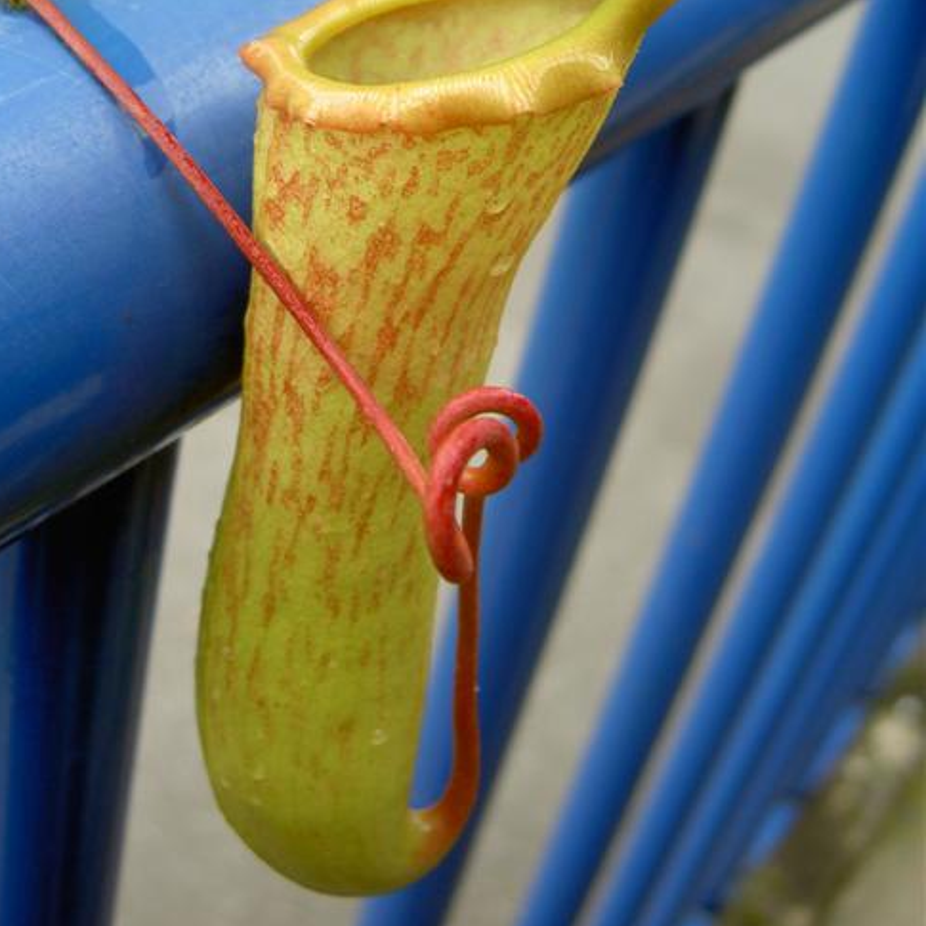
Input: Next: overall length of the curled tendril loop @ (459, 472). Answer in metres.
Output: about 0.020 m
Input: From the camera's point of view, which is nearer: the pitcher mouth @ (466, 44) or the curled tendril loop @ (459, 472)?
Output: the curled tendril loop
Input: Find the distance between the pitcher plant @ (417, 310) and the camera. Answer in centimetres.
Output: about 26.8 cm
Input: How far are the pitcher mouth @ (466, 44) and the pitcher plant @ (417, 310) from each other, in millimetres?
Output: about 36 mm
